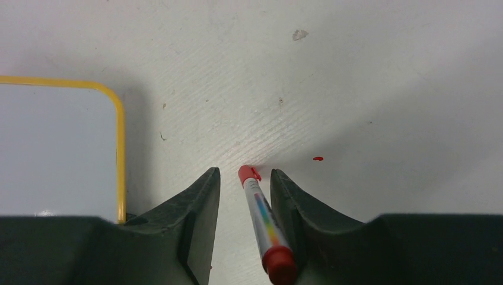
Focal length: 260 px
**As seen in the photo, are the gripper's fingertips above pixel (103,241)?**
Yes.

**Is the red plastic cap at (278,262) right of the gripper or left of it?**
Right.

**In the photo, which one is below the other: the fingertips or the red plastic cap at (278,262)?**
The red plastic cap at (278,262).

